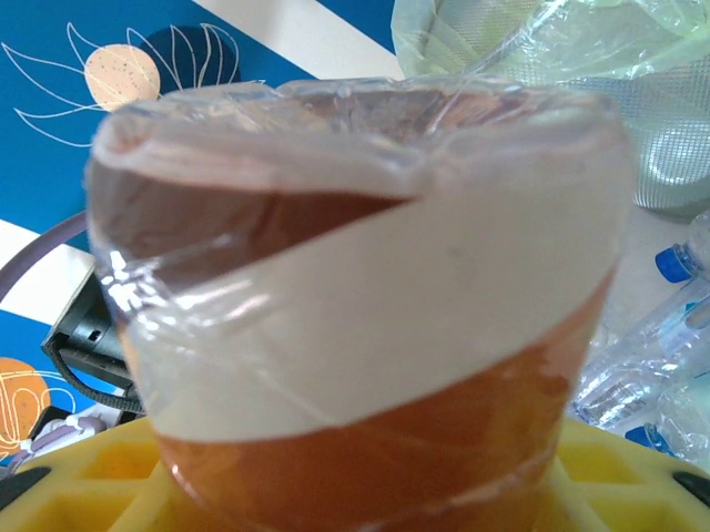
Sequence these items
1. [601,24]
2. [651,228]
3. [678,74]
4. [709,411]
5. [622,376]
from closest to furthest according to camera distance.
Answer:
[601,24]
[678,74]
[709,411]
[622,376]
[651,228]

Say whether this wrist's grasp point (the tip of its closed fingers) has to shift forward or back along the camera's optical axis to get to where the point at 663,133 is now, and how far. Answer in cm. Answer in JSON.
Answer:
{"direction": "forward", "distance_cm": 21.2}

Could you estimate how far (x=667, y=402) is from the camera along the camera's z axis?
0.325 m

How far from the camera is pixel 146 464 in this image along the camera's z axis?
0.067 meters

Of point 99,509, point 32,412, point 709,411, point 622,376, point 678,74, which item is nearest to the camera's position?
point 99,509

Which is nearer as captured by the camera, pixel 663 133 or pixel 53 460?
pixel 53 460

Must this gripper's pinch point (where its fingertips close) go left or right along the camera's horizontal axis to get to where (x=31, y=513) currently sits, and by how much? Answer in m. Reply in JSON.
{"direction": "left", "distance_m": 0.041}

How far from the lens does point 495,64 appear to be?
0.273m

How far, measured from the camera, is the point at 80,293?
7.65 inches

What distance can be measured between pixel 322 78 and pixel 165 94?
0.249 metres

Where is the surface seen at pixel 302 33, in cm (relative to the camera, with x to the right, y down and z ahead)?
(-8.2, -37.8, 70.4)

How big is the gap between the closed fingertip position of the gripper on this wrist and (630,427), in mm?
353

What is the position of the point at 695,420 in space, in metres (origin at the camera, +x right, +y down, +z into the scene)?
(0.235, 0.106, 0.297)

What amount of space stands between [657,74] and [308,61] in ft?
1.845

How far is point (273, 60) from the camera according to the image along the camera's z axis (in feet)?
2.285

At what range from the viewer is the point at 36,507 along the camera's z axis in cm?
5.4

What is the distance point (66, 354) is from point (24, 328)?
562mm

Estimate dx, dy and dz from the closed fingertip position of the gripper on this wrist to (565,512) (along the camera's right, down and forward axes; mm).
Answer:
(26, -2, -38)

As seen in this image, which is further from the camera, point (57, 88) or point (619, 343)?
point (57, 88)

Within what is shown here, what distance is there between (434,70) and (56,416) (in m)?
0.494

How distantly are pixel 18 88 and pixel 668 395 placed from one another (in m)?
0.825

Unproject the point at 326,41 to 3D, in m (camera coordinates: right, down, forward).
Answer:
(-0.043, -0.372, 0.718)

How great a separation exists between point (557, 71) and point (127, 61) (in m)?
0.614

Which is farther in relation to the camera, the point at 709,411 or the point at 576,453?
the point at 709,411

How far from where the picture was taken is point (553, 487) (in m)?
0.059

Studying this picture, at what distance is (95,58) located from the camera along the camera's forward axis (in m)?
0.619

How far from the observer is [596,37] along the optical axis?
239 mm
